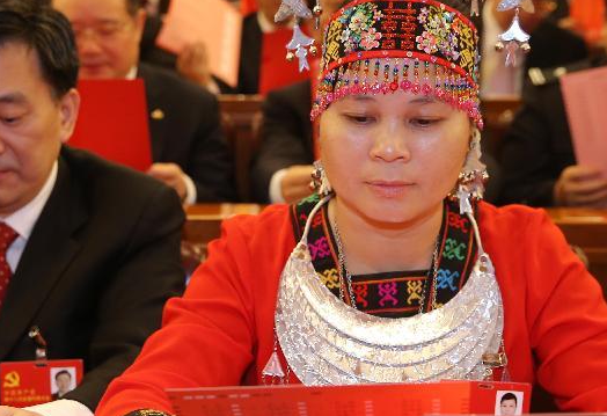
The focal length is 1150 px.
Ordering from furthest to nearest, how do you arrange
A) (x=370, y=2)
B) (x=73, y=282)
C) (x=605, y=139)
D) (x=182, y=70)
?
(x=182, y=70) → (x=605, y=139) → (x=73, y=282) → (x=370, y=2)

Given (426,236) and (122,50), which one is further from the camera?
(122,50)

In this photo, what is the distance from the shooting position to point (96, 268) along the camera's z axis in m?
1.88

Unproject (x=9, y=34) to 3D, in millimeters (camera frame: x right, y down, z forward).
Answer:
(-484, -287, 1866)

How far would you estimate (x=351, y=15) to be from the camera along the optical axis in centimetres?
154

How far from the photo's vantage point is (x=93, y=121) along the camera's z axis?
2824mm

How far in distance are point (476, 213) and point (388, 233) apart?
0.15 metres

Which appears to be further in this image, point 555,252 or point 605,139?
point 605,139

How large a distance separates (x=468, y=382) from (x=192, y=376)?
413mm

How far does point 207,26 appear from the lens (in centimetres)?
474

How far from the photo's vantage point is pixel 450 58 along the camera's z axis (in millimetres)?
1508

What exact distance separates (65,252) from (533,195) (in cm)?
190

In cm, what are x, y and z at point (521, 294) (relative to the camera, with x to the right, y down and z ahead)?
(30, 12, 159)

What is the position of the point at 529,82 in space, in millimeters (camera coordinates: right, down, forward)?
(729, -404, 3773)

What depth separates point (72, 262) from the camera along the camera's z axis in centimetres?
188

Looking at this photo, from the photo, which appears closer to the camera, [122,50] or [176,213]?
[176,213]

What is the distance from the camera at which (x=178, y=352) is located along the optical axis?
1.49 m

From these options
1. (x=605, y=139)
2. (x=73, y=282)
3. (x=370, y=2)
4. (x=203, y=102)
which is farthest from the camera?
(x=203, y=102)

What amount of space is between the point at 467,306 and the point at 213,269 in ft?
1.15

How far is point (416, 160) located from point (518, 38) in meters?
0.23

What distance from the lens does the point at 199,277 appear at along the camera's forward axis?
161cm

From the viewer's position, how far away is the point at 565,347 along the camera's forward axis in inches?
60.7

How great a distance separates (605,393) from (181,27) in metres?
3.39
